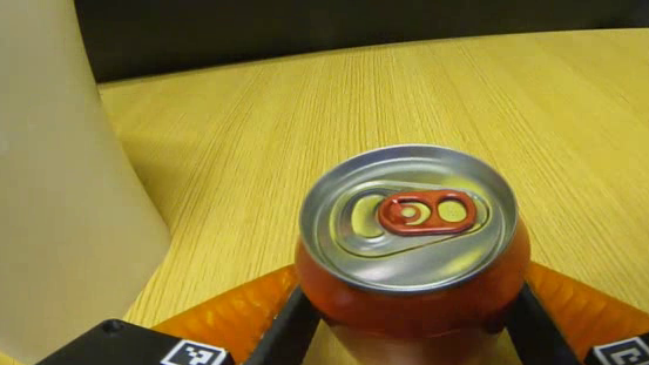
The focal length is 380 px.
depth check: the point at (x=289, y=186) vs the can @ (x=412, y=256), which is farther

The point at (x=289, y=186), I'd say.

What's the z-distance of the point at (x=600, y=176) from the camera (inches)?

I'd estimate 7.9 inches.

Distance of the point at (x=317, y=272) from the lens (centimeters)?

About 9.2 centimeters from the camera.

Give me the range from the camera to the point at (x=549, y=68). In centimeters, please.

Estimated at 33.0 centimeters.

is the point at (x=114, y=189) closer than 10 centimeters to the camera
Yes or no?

no

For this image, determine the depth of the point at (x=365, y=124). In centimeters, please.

Roughly 31.1 centimeters from the viewpoint.

